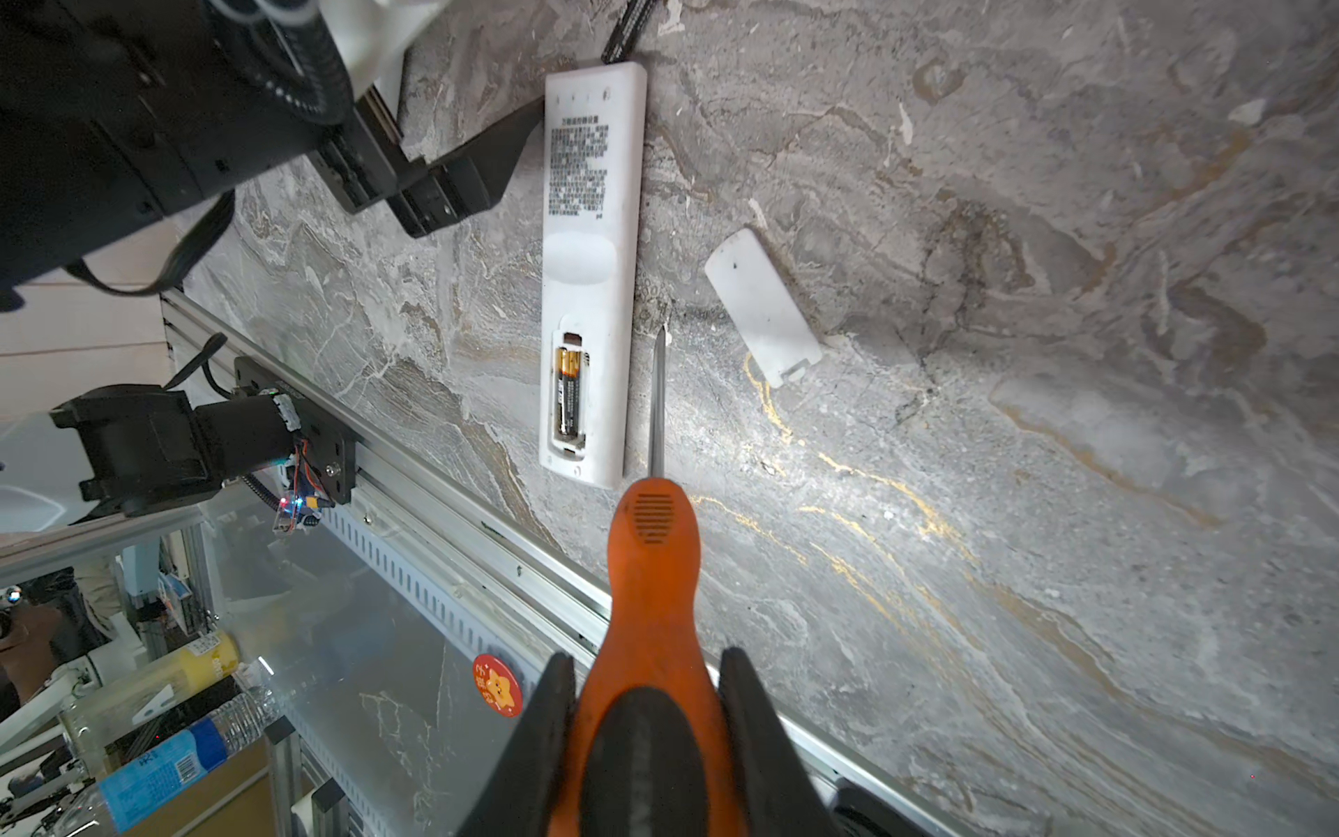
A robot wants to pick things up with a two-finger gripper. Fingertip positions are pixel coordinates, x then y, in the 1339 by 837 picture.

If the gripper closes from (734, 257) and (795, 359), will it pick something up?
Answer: No

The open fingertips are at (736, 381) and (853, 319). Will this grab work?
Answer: Yes

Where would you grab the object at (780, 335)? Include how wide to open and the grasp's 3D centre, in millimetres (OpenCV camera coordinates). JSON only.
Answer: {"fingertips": [[720, 341], [815, 269]], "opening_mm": 47, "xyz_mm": [52, -40, 194]}

